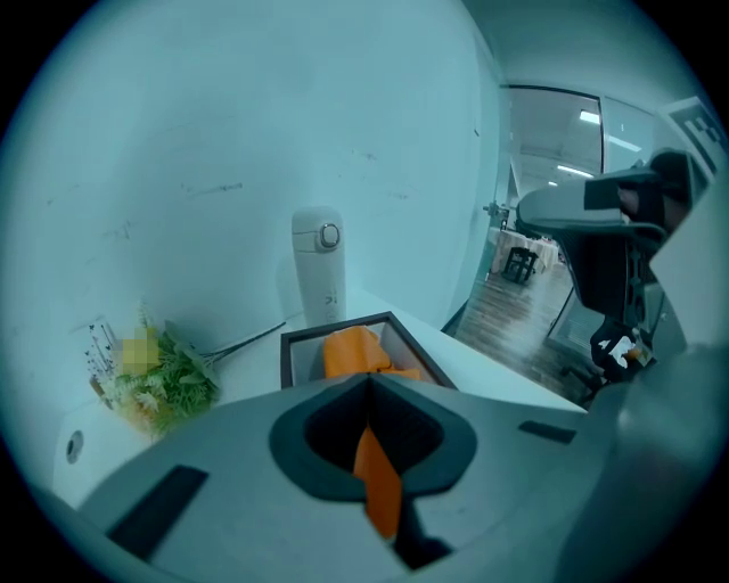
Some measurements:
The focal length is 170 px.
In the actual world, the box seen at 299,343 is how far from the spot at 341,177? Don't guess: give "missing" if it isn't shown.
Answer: approx. 292 mm
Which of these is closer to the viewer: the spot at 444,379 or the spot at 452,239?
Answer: the spot at 444,379
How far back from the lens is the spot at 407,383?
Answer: approx. 92 mm
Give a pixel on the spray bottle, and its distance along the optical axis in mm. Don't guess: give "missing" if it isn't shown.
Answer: missing
